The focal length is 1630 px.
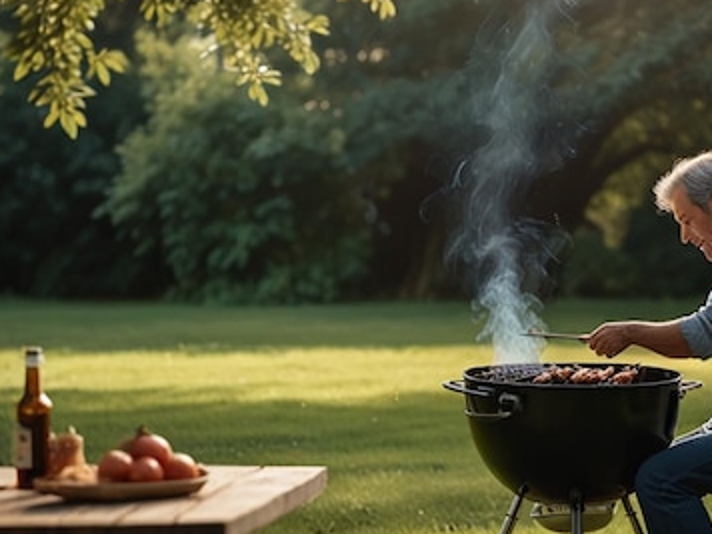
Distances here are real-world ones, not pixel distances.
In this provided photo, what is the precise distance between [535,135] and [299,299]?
17.4ft

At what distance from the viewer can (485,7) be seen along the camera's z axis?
78.6ft

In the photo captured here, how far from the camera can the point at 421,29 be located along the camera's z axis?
2612cm

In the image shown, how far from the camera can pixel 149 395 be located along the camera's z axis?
494 inches

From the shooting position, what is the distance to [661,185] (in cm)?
486

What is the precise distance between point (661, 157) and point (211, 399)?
17.2 m

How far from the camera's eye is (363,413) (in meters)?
11.5

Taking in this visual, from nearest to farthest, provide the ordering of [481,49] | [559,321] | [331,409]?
[331,409], [559,321], [481,49]

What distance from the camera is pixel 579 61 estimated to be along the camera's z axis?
2197 cm

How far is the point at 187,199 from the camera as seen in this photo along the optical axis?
2783 cm

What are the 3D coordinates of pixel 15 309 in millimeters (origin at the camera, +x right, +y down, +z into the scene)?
(-5569, 686, 26807)

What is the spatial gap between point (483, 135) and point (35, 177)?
9935mm

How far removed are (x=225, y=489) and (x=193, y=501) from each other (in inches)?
7.8

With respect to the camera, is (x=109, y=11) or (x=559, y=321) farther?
(x=109, y=11)

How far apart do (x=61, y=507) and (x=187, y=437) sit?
21.1ft

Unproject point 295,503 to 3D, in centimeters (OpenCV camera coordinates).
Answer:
(-15, 58, 400)

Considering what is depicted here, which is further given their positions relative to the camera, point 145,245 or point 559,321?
point 145,245

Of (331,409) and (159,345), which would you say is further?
(159,345)

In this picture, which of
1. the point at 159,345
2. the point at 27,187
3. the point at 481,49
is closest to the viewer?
the point at 159,345

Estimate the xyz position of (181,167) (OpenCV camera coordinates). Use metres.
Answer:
(-2.96, -1.69, 27.70)

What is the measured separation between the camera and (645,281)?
97.2 feet

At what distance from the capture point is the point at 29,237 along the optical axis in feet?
107

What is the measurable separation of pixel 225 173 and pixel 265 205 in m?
0.90
